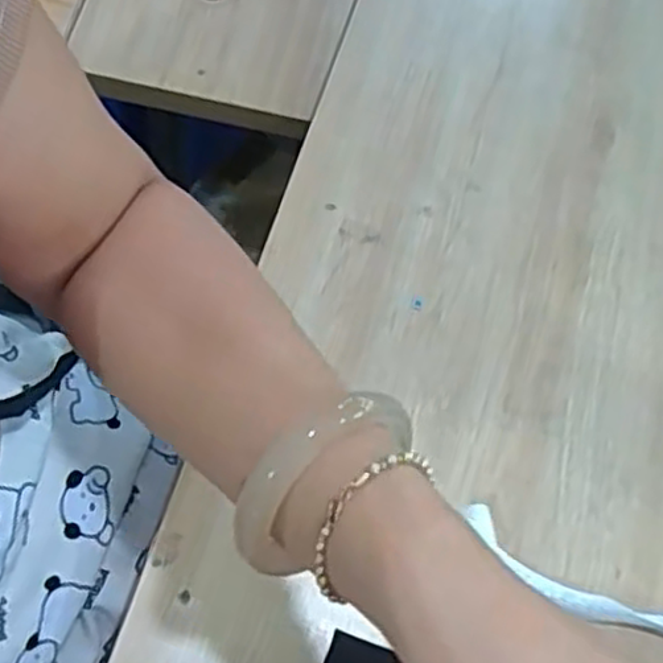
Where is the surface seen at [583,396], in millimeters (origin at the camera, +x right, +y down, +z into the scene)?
(144, 36, 502)

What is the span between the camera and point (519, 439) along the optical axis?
487mm

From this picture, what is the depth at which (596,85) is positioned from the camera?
23.78 inches

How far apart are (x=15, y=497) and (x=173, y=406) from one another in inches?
5.79

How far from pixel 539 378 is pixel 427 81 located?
22.0 cm

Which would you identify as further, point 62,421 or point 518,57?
point 518,57

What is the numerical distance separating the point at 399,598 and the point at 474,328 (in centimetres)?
30.2

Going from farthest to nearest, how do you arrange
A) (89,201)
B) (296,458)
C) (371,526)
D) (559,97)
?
(559,97) > (89,201) > (296,458) > (371,526)

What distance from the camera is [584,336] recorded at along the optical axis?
1.710 ft

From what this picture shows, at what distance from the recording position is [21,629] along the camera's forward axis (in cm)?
42.4

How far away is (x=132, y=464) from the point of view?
1.612ft

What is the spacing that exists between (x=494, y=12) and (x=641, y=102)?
0.403 feet

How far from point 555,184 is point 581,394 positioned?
5.74 inches

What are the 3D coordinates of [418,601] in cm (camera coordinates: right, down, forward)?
(2.1, 6.7, 22.2)

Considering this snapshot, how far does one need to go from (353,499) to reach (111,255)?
141mm

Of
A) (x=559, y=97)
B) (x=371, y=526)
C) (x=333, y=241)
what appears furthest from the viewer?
(x=559, y=97)

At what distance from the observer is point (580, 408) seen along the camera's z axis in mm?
498

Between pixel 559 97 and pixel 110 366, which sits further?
pixel 559 97

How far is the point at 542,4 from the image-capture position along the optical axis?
616mm

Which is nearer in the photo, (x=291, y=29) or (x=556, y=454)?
(x=556, y=454)

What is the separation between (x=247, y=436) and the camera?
0.926ft

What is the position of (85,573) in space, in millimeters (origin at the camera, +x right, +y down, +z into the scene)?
(-132, 128, 455)

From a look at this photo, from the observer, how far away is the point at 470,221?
0.543 m
